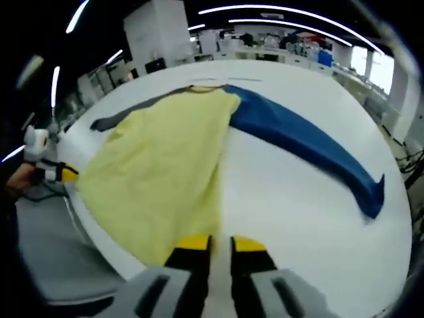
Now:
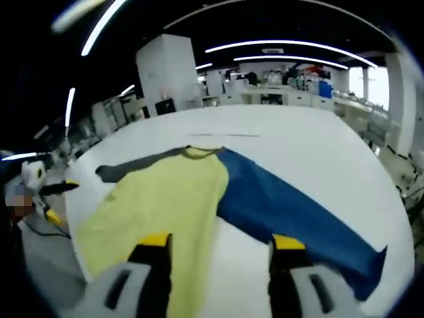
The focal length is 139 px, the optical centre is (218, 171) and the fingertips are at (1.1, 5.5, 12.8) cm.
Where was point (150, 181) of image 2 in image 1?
[156, 114]
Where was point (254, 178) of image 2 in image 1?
[262, 103]
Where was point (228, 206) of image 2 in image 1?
[241, 120]
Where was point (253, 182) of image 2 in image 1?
[262, 106]
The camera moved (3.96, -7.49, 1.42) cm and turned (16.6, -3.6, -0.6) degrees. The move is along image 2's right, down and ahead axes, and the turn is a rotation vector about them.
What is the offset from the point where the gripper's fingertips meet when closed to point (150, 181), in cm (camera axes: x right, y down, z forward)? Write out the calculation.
Match in image 1: (156, 114)
Lens distortion: too large to triangulate
Depth ~ 31.5 cm
Right of the camera ~ -16.9 cm
Down from the camera ~ 2.5 cm
From the fingertips = (right, down, depth) - fingertips = (-16.9, 2.5, 31.5) - (1.1, 5.5, 12.8) = (-18.0, -3.0, 18.7) cm
Would the fingertips close on that exact spot? no
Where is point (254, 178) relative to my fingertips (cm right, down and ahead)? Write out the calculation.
Match in image 1: (262, 103)
Lens distortion: too large to triangulate
Depth ~ 26.2 cm
Right of the camera ~ 7.0 cm
Down from the camera ~ 1.4 cm
From the fingertips = (right, down, depth) - fingertips = (7.0, 1.4, 26.2) - (1.1, 5.5, 12.8) = (5.9, -4.1, 13.4) cm
Would the fingertips close on that exact spot? no
